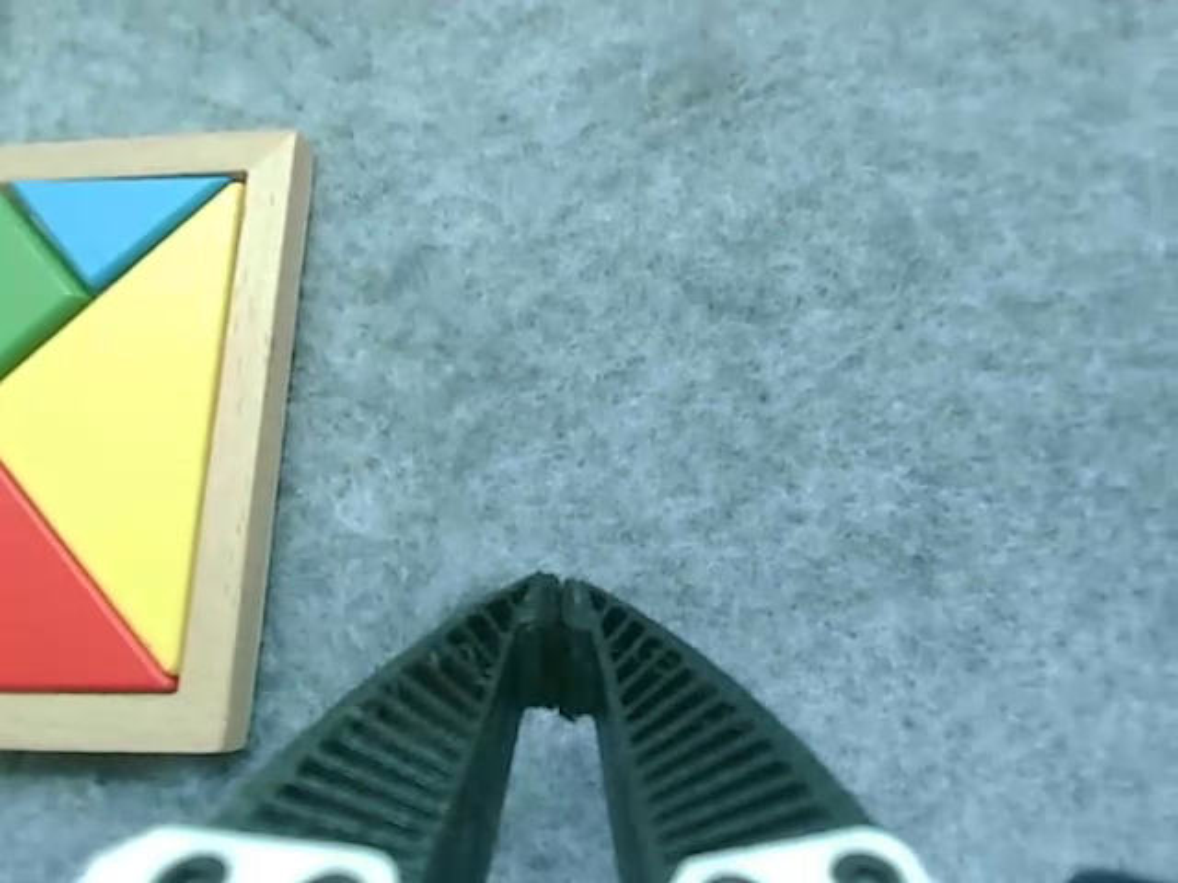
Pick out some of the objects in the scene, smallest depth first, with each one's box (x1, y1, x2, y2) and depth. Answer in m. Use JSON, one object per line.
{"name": "red triangle block", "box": [0, 464, 177, 692], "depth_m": 0.143}
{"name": "yellow triangle block", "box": [0, 184, 243, 675], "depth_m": 0.152}
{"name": "green block", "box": [0, 193, 90, 379], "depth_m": 0.160}
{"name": "blue triangle block", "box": [13, 177, 230, 292], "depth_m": 0.164}

